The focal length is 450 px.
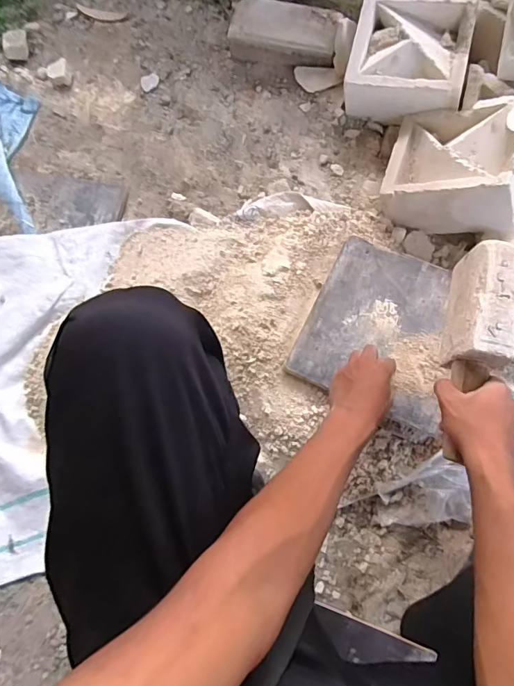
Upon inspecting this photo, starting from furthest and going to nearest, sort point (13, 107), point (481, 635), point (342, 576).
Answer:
point (13, 107)
point (342, 576)
point (481, 635)

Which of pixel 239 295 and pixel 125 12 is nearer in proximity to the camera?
pixel 239 295

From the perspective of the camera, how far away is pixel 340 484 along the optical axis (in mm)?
434

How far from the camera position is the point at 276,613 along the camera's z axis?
325 millimetres

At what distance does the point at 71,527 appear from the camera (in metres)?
0.351

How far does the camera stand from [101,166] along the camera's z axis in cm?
87.1

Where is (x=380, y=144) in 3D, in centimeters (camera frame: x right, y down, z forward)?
(23.5, -37.1, 81.1)

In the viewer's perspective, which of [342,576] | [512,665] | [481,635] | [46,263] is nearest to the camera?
[512,665]

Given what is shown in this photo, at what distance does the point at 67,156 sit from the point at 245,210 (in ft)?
1.237

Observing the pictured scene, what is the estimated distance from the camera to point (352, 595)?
0.633 metres

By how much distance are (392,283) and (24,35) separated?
940mm

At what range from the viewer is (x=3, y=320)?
2.527ft

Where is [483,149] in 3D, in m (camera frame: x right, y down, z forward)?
(0.363, -0.309, 0.673)

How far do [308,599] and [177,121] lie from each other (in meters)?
0.834

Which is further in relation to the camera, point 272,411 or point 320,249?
point 320,249

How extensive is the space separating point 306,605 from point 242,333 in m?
0.370

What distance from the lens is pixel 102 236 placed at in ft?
2.672

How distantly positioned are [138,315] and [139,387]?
5.1 centimetres

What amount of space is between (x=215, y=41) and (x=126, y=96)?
220mm

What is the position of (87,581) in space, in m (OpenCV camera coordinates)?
(-0.124, 0.178, 0.358)

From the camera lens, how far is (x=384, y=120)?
81.3cm

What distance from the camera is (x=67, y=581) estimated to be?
1.192ft

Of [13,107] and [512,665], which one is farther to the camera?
[13,107]
